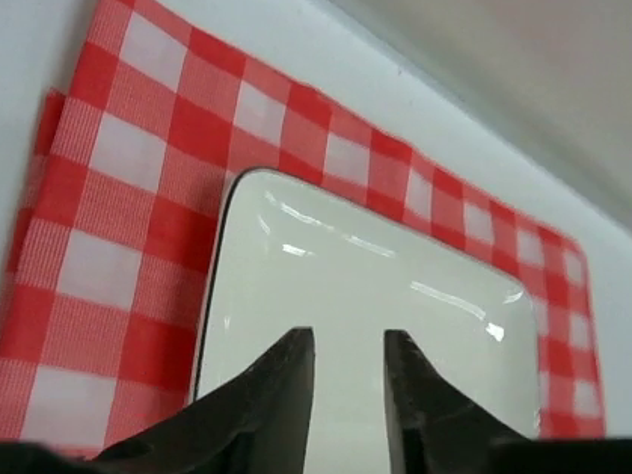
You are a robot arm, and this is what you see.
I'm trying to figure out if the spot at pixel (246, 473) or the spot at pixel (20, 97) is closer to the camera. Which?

spot at pixel (246, 473)

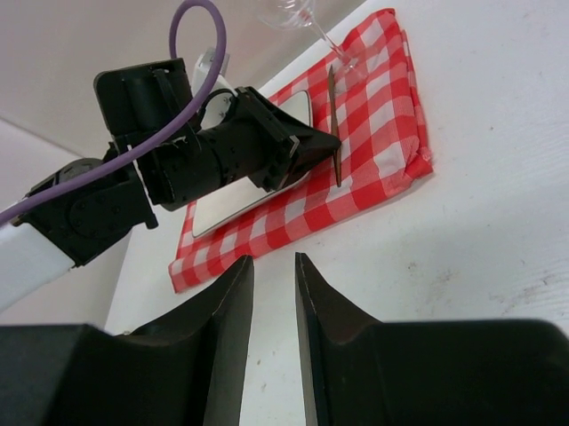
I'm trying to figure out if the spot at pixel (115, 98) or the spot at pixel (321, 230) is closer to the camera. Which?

spot at pixel (115, 98)

